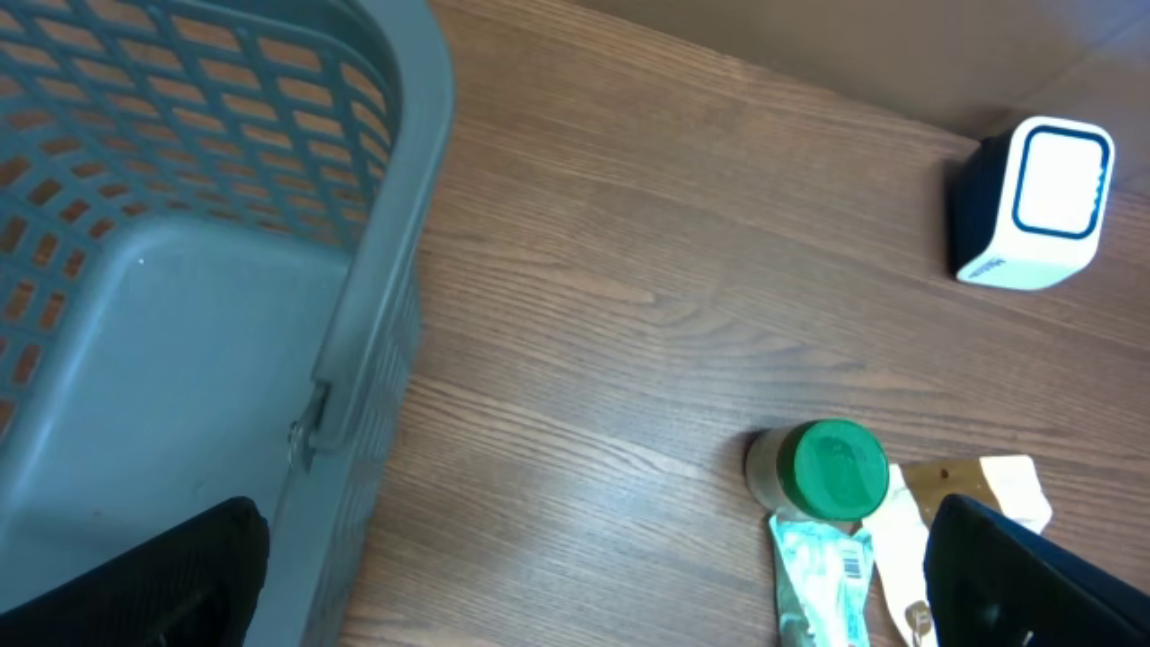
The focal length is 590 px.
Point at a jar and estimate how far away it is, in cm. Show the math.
Location: (816, 460)
Edges: (746, 469), (888, 469)
Span in pixels = 888 − 746 = 142 px
Real span ≈ 9.7 cm
Depth = focal length × real span ÷ span in pixels = 590 × 9.7 ÷ 142 = 40.3 cm
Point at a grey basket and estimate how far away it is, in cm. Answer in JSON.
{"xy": [146, 380], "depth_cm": 39.8}
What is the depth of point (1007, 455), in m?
0.480
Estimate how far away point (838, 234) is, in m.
0.515
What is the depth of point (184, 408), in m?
0.396
